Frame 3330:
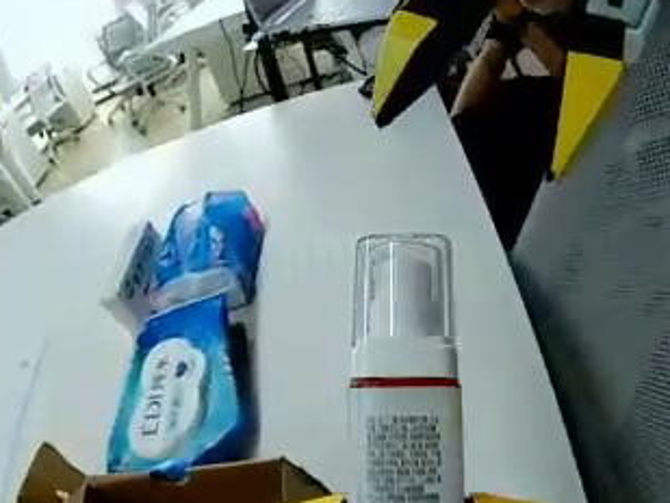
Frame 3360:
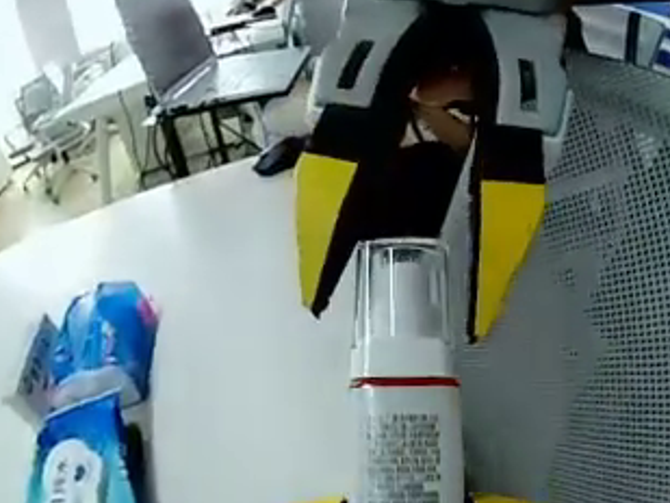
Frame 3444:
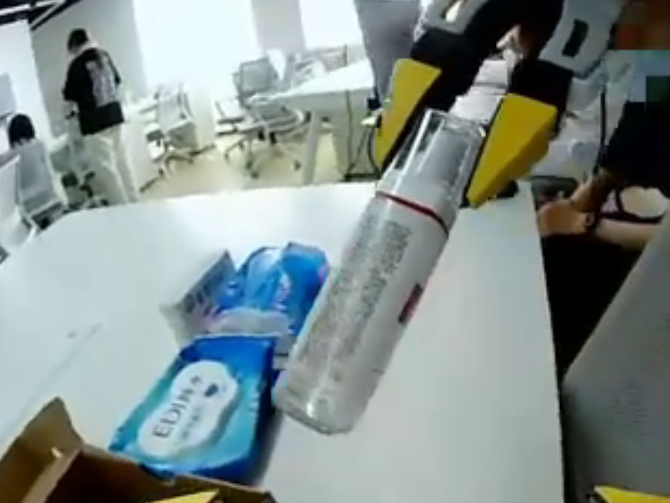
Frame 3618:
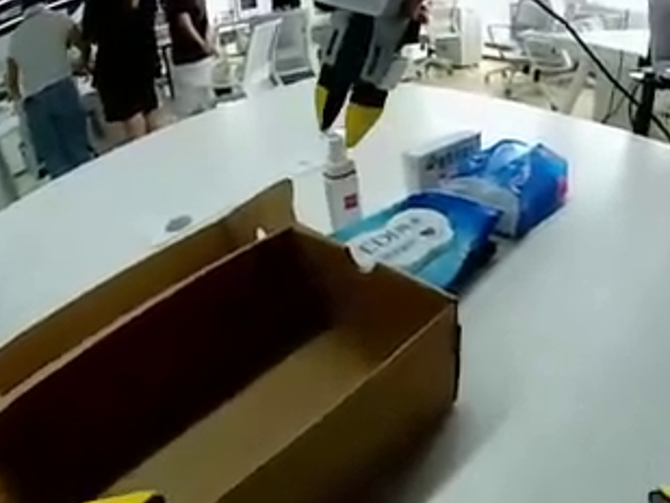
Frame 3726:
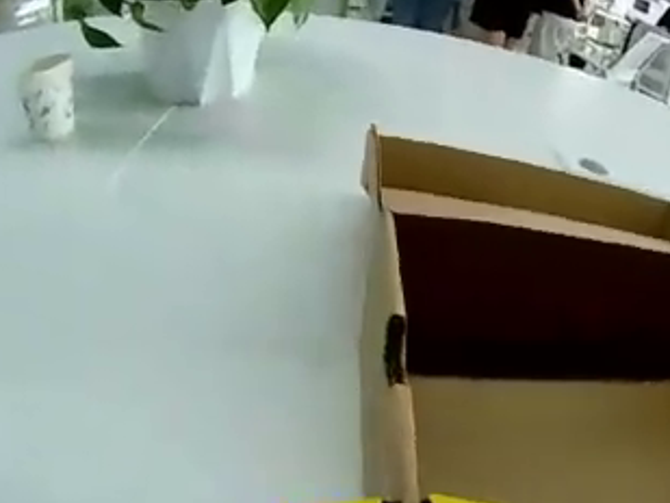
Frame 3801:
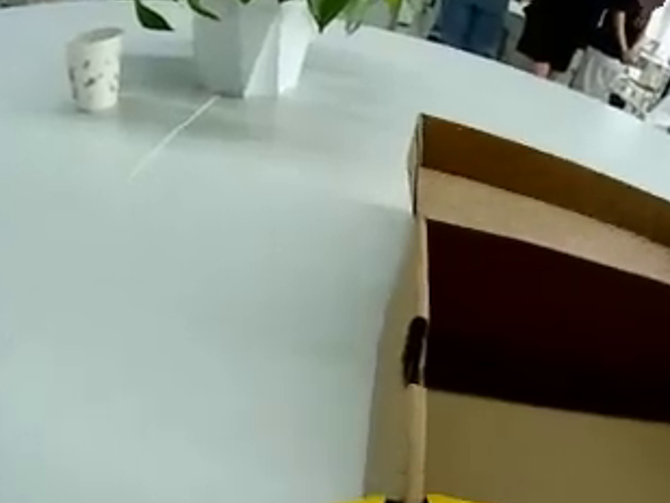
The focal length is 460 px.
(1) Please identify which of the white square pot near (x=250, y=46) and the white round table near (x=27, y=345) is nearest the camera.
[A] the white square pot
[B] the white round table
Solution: [B]
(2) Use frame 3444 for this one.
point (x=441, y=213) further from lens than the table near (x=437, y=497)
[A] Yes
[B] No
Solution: [B]
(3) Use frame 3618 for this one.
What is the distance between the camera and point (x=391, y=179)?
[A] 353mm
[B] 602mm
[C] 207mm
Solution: [B]
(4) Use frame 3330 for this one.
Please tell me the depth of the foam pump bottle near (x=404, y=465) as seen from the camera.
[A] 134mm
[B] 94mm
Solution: [B]
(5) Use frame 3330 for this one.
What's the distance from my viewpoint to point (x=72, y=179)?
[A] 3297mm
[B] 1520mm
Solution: [A]
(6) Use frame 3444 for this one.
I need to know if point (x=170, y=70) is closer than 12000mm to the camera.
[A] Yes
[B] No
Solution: [A]
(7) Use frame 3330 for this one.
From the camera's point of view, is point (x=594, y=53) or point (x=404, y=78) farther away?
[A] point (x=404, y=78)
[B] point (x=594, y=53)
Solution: [A]
